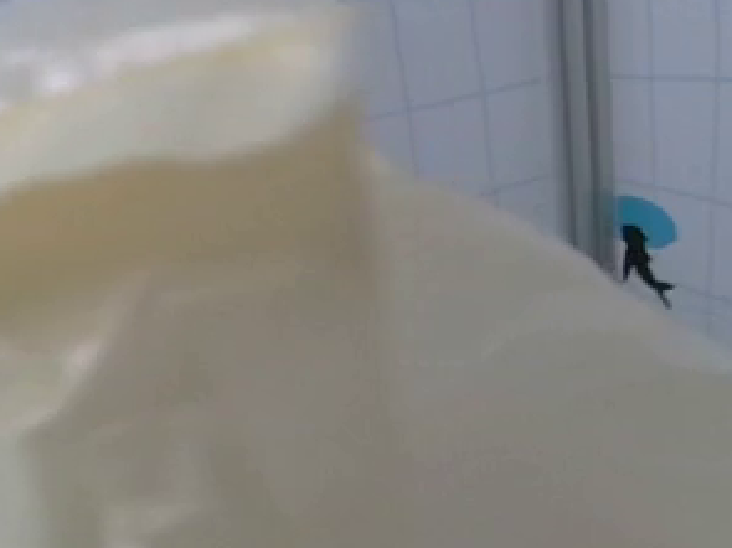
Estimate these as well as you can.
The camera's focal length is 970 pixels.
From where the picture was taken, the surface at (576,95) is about 0.808 metres away.
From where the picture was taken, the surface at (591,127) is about 0.818 metres away.
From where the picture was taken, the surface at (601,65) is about 0.803 metres away.
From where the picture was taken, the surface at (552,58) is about 0.811 metres away.
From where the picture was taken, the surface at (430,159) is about 0.791 metres away.
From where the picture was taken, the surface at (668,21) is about 0.736 metres away.
